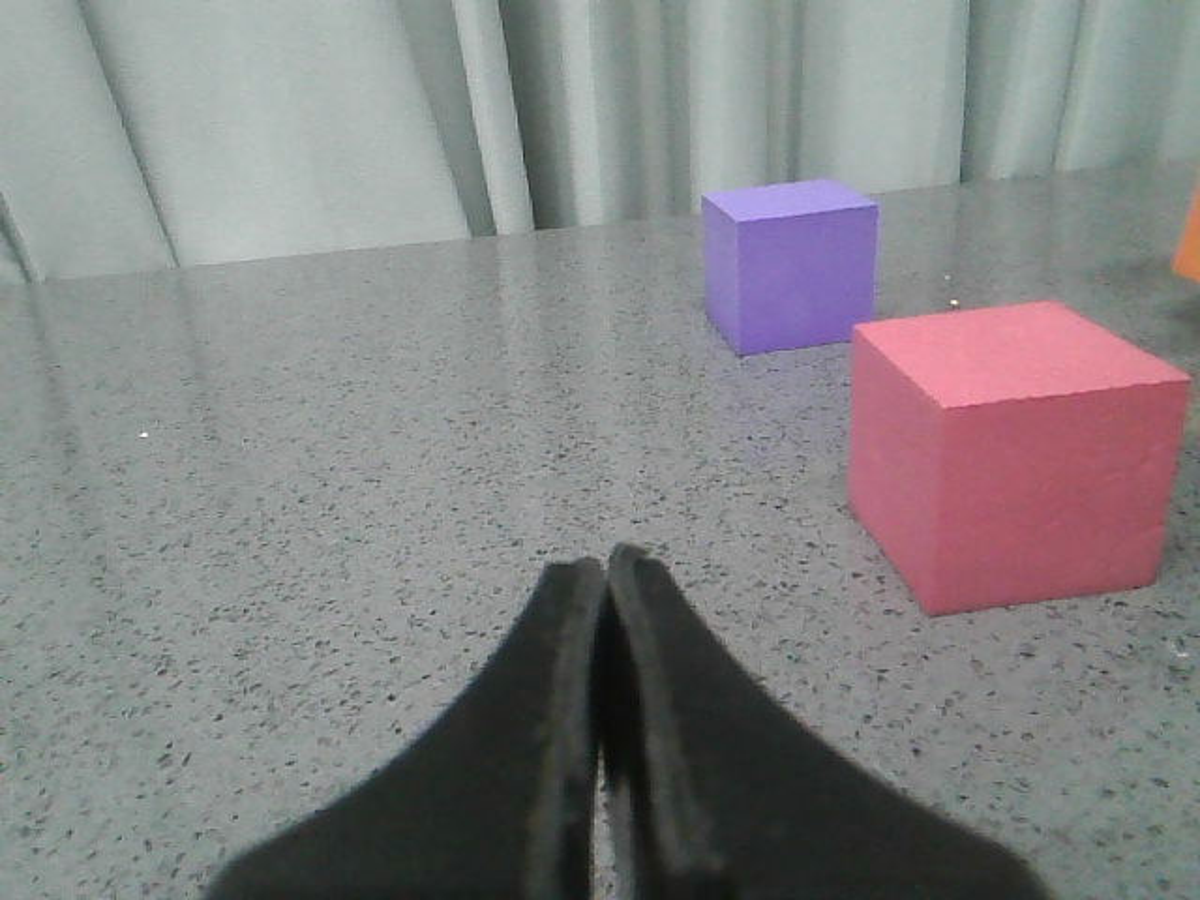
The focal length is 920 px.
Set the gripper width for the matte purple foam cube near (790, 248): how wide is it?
7.8cm
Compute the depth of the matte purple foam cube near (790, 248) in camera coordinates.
38.3cm
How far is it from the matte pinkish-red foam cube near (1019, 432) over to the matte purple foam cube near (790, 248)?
18.4cm
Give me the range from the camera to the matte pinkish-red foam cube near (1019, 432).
21.5cm
